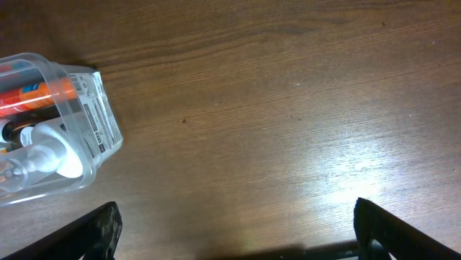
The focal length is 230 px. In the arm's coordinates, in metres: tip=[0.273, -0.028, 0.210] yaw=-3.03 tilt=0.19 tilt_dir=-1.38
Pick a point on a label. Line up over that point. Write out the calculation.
Label: at (98, 112)
Spot straight below the gripper: (231, 115)
Offset right in the image: about -0.152 m
Offset up in the image: about 0.011 m
Image right, in the arm's axes = (cos(yaw), sin(yaw)) = (cos(-3.03), sin(-3.03)) = (-0.994, -0.111)
Image up, in the arm's axes = (-sin(yaw), cos(yaw)) = (0.111, -0.994)
Move = offset right * image right + offset up * image up = -0.152 * (-0.994, -0.111) + 0.011 * (0.111, -0.994) = (0.152, 0.006) m
New position = tip + move = (0.273, -0.028) + (0.152, 0.006) = (0.425, -0.022) m
Distance to move = sqrt(0.152^2 + 0.006^2) = 0.152 m
Lined up before moving (within 0.02 m)? 0.152 >= 0.02, so no
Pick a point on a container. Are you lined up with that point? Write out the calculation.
Container: at (53, 92)
Spot straight below the gripper: (231, 115)
Offset right in the image: about -0.159 m
Offset up in the image: about 0.038 m
Image right, in the arm's axes = (cos(yaw), sin(yaw)) = (cos(-3.03), sin(-3.03)) = (-0.994, -0.111)
Image up, in the arm's axes = (-sin(yaw), cos(yaw)) = (0.111, -0.994)
Move = offset right * image right + offset up * image up = -0.159 * (-0.994, -0.111) + 0.038 * (0.111, -0.994) = (0.162, -0.020) m
New position = tip + move = (0.273, -0.028) + (0.162, -0.020) = (0.435, -0.048) m
Distance to move = sqrt(0.162^2 + (-0.020)^2) = 0.163 m
Lined up (within 0.02 m)? 0.163 >= 0.02, so no
